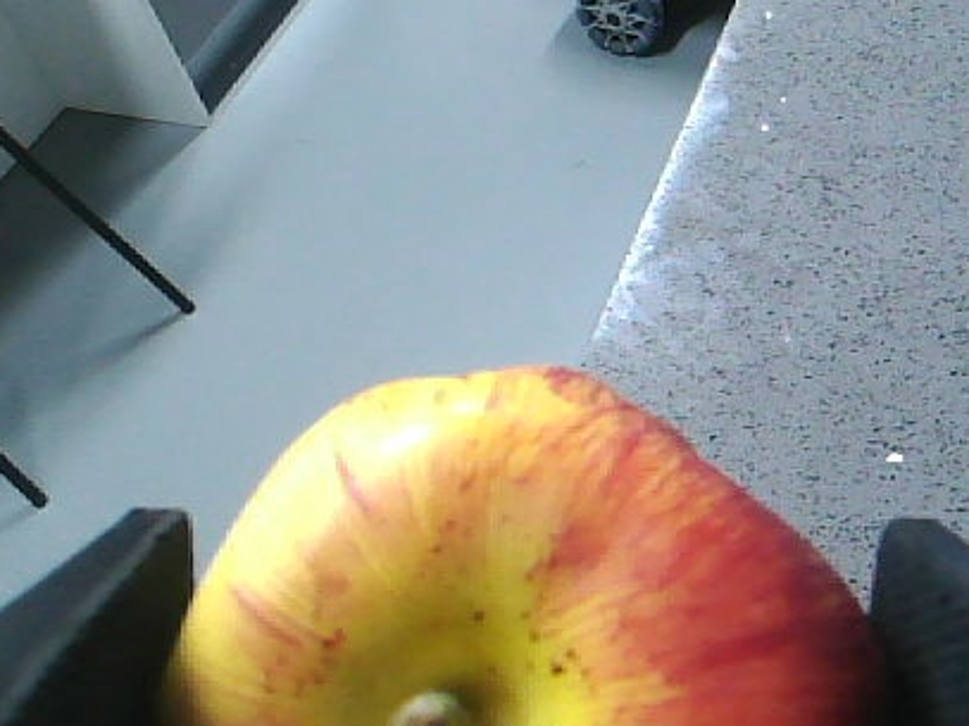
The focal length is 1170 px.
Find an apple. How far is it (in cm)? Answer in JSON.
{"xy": [508, 662], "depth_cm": 10.2}
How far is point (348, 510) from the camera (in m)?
0.105
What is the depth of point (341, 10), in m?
2.244
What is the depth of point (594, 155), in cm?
183.7
